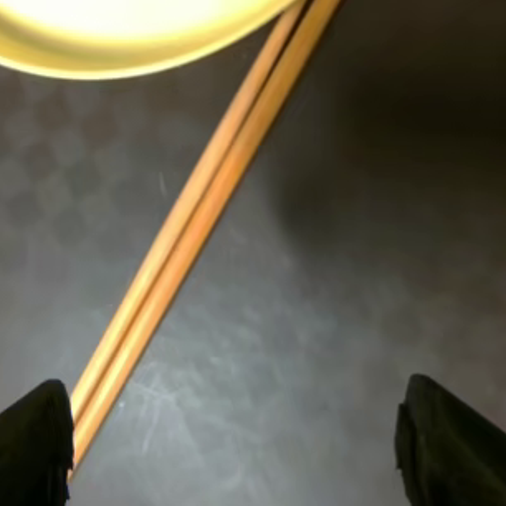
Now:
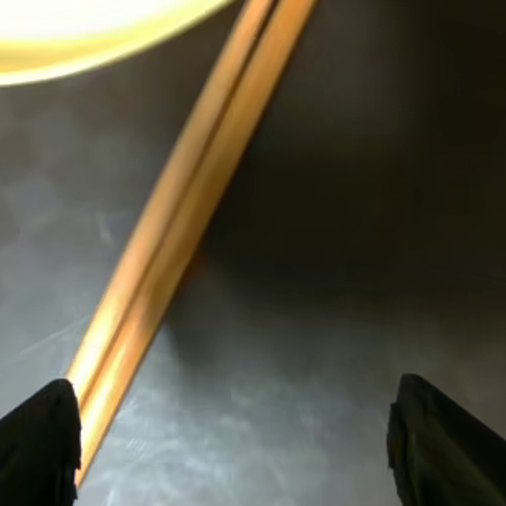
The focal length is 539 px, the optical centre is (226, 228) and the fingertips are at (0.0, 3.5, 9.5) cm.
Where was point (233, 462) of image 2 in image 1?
[245, 361]
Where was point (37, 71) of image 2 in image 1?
[122, 71]
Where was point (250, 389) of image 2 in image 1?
[260, 307]
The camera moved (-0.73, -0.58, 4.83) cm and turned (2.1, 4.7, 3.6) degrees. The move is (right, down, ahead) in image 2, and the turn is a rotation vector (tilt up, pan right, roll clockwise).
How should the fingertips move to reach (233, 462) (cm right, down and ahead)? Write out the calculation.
Match in image 1: (245, 361)
Lens distortion: small
With the camera's turn undone = (245, 361) rotated by (-2.1, -4.7, -3.6) degrees = (210, 382)
Parallax in y = 382 - 462 = -80 px
Pixels from centre = 382 - 228 = 154 px
Depth = (focal length × move down - pixels from centre × move ahead) / parallax = (539 × (-0.58) - 154 × 4.83) / (-80) = (-312.62 - 743.82) / (-80) = -1056.44 / (-80) = 13.2 cm
Right of the camera = (x - centre x) × depth / focal length = (233 - 226) × 13.2 / 539 = 0.2 cm
Down from the camera = (y - centre y) × depth / focal length = (462 - 228) × 13.2 / 539 = 5.7 cm
Offset = (right, down, depth) - fingertips = (0.2, 5.7, 13.2) - (0.0, 3.5, 9.5) = (0.2, 2.2, 3.7) cm
Is that point where the fingertips would close? no
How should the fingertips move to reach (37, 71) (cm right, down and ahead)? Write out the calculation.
Match in image 1: (122, 71)
Lens distortion: small
With the camera's turn undone = (122, 71) rotated by (-2.1, -4.7, -3.6) degrees = (67, 98)
Parallax in x = 67 - 37 = 30 px
Pixels from centre = 67 - 226 = -159 px
Depth = (focal length × move right - pixels from centre × move ahead) / parallax = (539 × (-0.73) - (-159) × 4.83) / 30 = (-393.47 - (-767.97)) / 30 = 374.5 / 30 = 12.5 cm
Right of the camera = (x - centre x) × depth / focal length = (37 - 226) × 12.5 / 539 = -4.4 cm
Down from the camera = (y - centre y) × depth / focal length = (71 - 228) × 12.5 / 539 = -3.6 cm
Offset = (right, down, depth) - fingertips = (-4.4, -3.6, 12.5) - (0.0, 3.5, 9.5) = (-4.4, -7.1, 3.0) cm
Is that point where the fingertips would close? no
